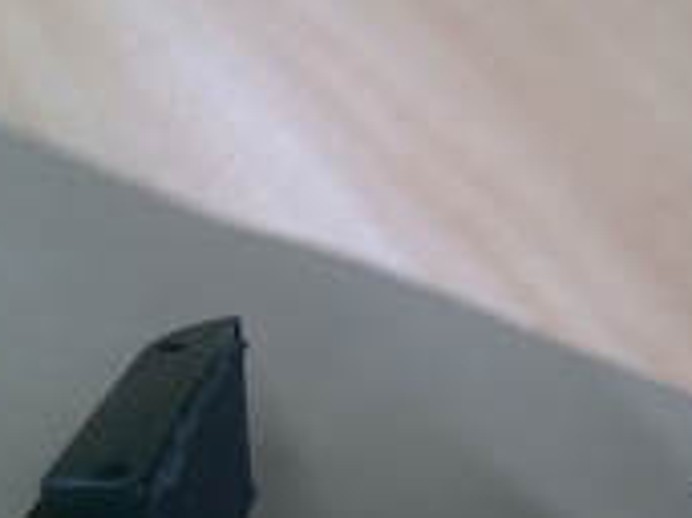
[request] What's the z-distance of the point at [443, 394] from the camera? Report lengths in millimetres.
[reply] Estimated at 174 millimetres.
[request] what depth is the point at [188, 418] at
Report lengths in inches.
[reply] About 3.2 inches.
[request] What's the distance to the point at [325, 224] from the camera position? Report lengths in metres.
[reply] It's about 0.187 metres away.
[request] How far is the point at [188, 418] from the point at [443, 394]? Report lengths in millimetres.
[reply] roughly 100 millimetres
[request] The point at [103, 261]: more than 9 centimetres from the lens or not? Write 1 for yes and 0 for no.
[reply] 1
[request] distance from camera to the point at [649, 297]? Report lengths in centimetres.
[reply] Looks like 20.0 centimetres.
